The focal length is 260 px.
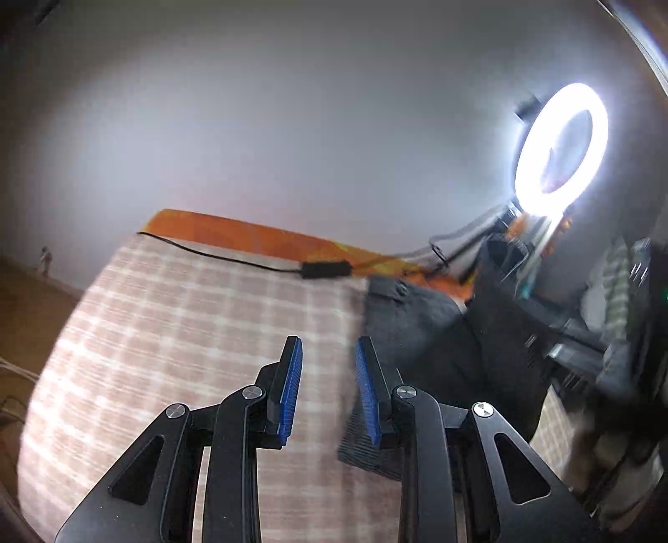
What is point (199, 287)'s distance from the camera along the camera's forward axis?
250 mm

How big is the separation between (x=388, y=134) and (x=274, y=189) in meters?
0.177

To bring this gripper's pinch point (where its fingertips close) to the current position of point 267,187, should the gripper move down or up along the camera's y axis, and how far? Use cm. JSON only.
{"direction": "up", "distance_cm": 16.4}

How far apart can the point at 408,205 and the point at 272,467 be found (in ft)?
1.224

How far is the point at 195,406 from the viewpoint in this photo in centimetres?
15.9

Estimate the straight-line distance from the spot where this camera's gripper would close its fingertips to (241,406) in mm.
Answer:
68

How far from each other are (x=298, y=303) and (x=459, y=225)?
0.301 m

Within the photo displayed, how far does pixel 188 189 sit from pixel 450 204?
0.408 m

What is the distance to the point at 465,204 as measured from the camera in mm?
365

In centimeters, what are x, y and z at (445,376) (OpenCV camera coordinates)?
(12.0, 10.1, 23.1)

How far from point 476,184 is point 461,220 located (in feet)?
0.228

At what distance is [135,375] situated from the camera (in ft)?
0.503

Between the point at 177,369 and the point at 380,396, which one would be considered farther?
the point at 177,369

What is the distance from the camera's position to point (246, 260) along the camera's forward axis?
1.016 ft

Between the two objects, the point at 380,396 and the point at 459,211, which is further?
the point at 459,211

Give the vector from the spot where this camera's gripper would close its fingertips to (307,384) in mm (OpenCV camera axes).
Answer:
(-19, 58, 78)

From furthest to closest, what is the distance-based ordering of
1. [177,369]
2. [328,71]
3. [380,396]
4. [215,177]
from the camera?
[215,177], [328,71], [177,369], [380,396]

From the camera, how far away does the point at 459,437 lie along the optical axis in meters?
0.061

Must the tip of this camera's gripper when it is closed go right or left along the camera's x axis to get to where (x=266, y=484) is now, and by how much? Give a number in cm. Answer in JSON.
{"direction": "left", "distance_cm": 4.3}

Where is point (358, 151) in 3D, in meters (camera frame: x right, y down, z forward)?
(0.039, -0.171, 0.318)

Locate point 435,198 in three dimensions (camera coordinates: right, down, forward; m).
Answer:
(0.165, -0.123, 0.363)

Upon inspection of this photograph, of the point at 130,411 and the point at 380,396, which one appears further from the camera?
the point at 130,411

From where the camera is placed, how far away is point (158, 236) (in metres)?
0.285

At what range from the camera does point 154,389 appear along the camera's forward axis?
6.03 inches

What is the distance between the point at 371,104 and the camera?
275 mm

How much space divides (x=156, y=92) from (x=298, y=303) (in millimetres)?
362

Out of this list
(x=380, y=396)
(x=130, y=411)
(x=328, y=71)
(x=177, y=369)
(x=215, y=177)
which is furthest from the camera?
(x=215, y=177)
